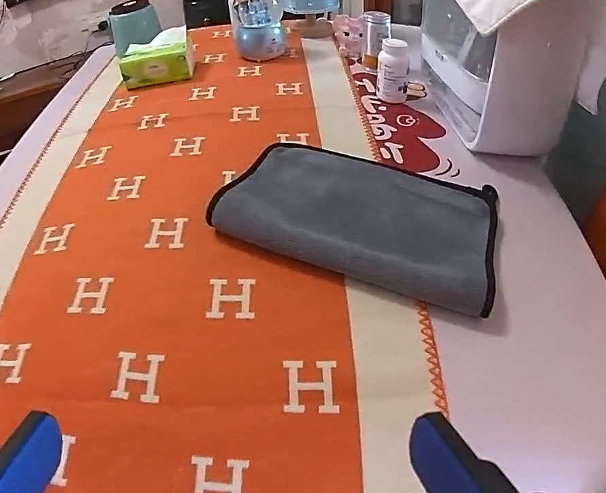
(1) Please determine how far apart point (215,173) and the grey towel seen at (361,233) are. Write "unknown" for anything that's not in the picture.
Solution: 8.4 in
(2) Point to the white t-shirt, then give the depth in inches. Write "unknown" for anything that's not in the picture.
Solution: unknown
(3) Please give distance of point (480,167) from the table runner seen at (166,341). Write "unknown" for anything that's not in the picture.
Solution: 18.3 in
